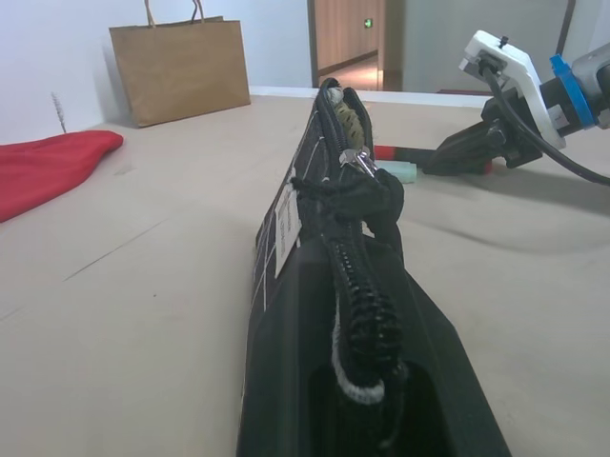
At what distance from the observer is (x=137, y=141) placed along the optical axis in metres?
0.56

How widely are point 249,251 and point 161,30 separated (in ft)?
1.66

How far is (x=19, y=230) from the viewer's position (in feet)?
1.11

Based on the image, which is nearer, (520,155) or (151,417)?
(151,417)

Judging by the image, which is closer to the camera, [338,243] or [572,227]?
[338,243]

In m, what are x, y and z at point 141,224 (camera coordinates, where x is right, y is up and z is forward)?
(-0.146, 0.003, 0.330)

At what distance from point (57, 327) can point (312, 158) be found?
7.75 inches

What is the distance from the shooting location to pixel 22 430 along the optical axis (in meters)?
0.17

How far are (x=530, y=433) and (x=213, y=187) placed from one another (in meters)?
0.33

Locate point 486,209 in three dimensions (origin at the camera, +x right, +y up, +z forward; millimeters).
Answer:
(142, 14, 295)

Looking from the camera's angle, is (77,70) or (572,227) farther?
(77,70)

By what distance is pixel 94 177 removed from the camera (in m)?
0.45

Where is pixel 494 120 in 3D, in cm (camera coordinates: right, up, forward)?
(15.3, 8.8, 30.4)

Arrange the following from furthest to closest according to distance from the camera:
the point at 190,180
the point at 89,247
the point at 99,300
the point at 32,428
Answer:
the point at 190,180 > the point at 89,247 > the point at 99,300 > the point at 32,428

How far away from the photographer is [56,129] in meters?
0.62

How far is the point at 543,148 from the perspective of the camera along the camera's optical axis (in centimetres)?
26.8

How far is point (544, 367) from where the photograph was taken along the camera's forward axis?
0.17 meters

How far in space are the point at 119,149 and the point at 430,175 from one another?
0.43 m

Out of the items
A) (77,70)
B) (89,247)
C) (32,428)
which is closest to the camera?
(32,428)

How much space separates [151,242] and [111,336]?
4.04 inches

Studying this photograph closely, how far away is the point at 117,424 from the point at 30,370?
0.233ft

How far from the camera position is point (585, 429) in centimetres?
14.6

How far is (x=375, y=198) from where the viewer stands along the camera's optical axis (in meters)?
0.09
